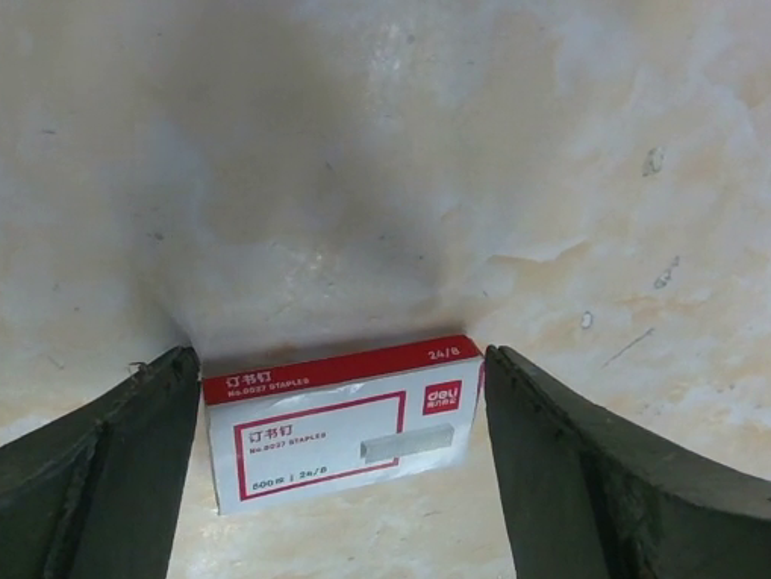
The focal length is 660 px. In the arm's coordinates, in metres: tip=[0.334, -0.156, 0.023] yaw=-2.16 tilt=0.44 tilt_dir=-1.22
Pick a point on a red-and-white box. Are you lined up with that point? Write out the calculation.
Red-and-white box: pixel (335, 423)
Where the gripper would land: (326, 334)
Offset right in the image ~ 0.000 m
Offset up in the image ~ -0.019 m
Image right, in the arm's axes = (cos(yaw), sin(yaw)) = (cos(-2.16), sin(-2.16)) = (-0.556, -0.831)
Image up, in the arm's axes = (-sin(yaw), cos(yaw)) = (0.831, -0.556)
Move = offset right * image right + offset up * image up = 0.000 * (-0.556, -0.831) + (-0.019) * (0.831, -0.556) = (-0.016, 0.011) m
New position = tip + move = (0.334, -0.156) + (-0.016, 0.011) = (0.318, -0.145) m
Length of the move = sqrt((-0.016)**2 + 0.011**2) = 0.019 m
Lined up (within 0.02 m)? 0.019 < 0.02, so yes
